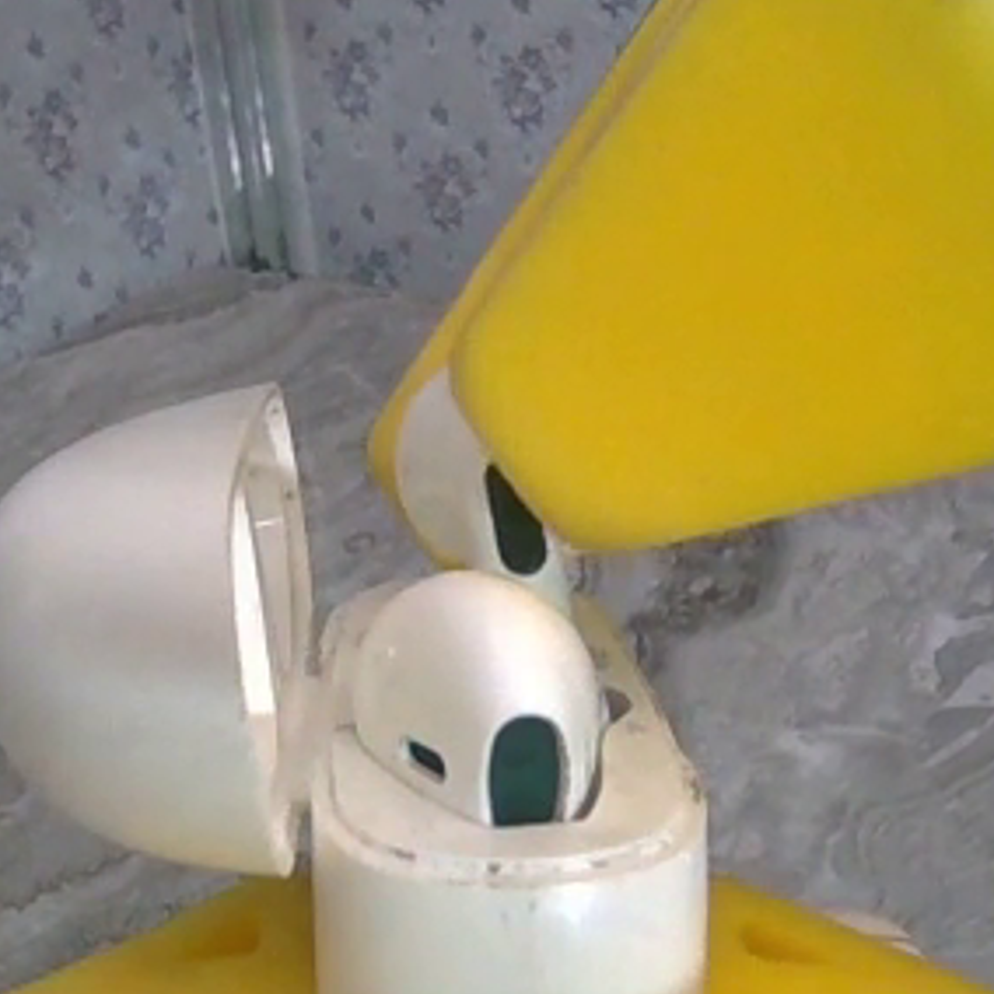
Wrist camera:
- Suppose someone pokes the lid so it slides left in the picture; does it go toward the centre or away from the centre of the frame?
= away from the centre
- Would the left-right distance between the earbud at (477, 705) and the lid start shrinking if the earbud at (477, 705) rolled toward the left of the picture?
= yes
